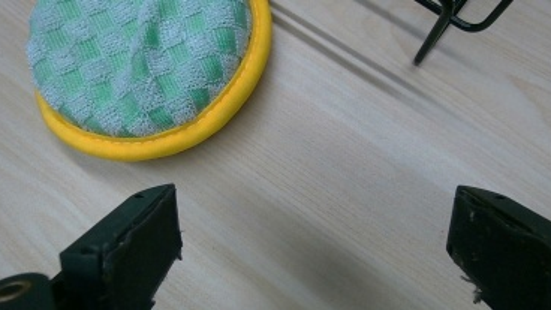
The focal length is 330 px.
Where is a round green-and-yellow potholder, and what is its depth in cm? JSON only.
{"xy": [147, 65], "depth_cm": 13.8}
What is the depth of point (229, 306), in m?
0.145
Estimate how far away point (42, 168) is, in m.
0.163
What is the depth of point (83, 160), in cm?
16.3
